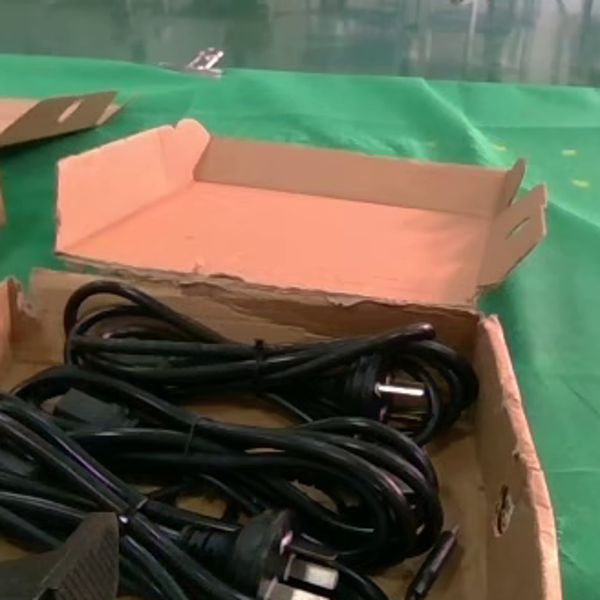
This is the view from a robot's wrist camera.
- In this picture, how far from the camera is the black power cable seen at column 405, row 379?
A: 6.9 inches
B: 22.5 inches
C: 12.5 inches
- C: 12.5 inches
